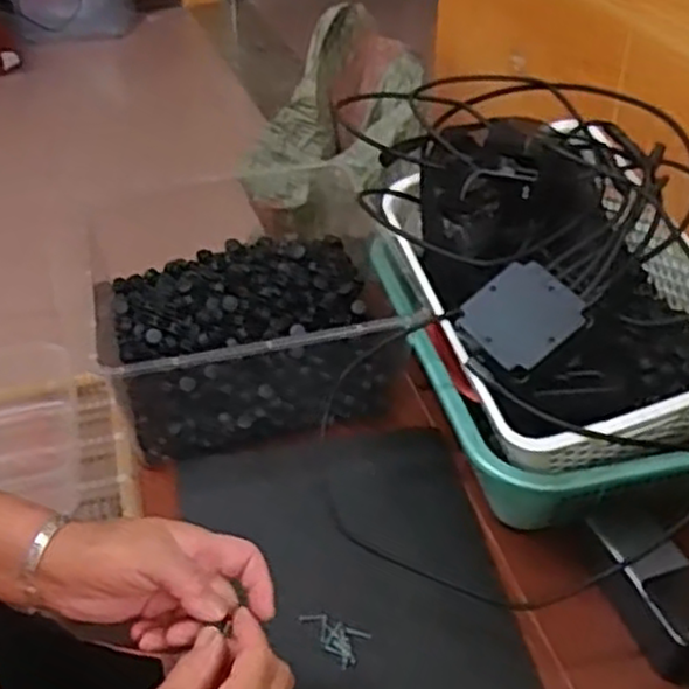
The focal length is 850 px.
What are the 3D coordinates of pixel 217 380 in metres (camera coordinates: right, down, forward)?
(-0.120, 0.034, 0.803)

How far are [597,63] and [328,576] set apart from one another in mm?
629

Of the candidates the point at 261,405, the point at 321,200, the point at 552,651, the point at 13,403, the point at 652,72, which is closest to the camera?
the point at 552,651

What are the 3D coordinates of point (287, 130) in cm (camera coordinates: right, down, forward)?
(-7.5, -28.4, 112.3)

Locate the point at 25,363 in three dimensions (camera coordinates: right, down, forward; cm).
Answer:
(-46.8, 2.8, 122.8)

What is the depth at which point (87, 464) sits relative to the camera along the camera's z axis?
1.08 metres

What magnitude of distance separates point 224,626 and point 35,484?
0.60m

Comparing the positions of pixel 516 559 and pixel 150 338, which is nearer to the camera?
pixel 516 559

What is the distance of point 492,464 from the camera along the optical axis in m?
0.67

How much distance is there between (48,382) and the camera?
1.21 metres

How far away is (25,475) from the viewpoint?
105.5 cm

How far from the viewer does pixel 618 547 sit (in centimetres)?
67.0

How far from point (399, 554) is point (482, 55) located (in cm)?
73.8

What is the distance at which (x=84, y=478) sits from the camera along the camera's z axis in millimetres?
1068

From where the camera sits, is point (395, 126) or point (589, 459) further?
point (395, 126)

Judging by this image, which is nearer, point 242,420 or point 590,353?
point 590,353

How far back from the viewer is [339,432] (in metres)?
0.79

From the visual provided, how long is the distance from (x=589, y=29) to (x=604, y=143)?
10.32 inches

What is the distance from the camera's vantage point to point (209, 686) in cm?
46.6

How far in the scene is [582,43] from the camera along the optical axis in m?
0.96

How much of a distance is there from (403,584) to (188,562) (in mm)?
208

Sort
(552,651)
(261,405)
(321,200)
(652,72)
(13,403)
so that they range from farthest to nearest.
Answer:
1. (13,403)
2. (321,200)
3. (652,72)
4. (261,405)
5. (552,651)

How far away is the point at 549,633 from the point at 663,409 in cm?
18.8
